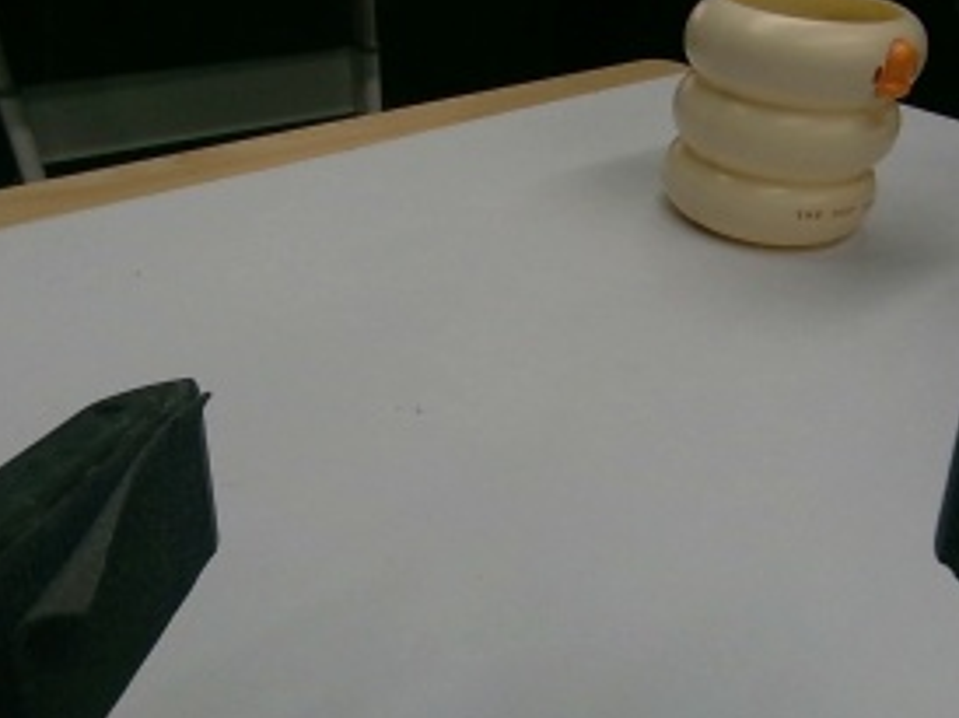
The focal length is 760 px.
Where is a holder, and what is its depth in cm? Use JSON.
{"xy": [785, 113], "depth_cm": 32.0}
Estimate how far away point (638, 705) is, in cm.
17.6
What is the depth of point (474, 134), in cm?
47.1
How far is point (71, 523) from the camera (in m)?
0.06
